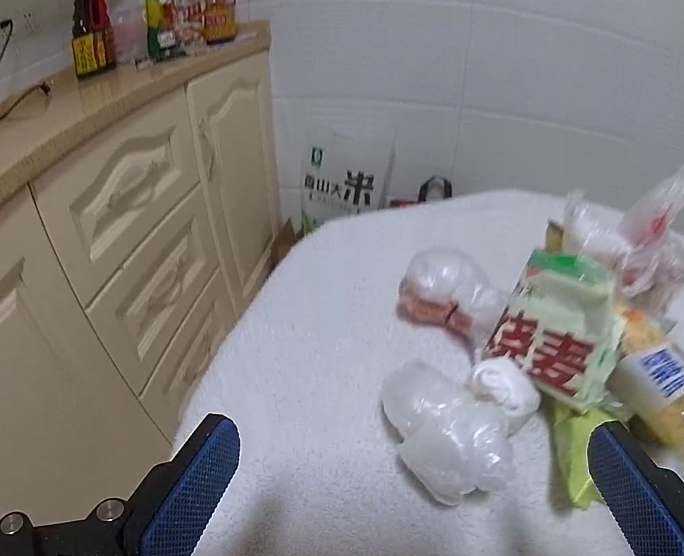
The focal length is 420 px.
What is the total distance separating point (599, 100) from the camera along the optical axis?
34.48 inches

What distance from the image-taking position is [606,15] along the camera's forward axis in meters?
0.737

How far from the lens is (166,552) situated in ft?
0.220

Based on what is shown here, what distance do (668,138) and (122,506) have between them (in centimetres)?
125.2

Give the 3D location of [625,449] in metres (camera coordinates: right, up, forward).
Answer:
(0.065, -0.041, 0.076)

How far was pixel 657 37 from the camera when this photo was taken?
697 millimetres

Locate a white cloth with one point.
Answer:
(343, 505)

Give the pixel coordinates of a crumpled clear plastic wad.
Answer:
(451,441)

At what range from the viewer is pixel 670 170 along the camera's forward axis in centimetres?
86.9

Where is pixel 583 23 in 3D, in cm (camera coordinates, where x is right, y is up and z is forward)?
(57.3, 65.0, 78.2)

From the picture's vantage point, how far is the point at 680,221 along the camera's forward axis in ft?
3.040

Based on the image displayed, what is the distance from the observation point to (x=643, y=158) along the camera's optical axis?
89.4 cm

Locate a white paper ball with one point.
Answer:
[501, 387]

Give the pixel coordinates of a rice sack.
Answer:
[343,182]

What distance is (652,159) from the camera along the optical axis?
0.883m

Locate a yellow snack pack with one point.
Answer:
(666,390)
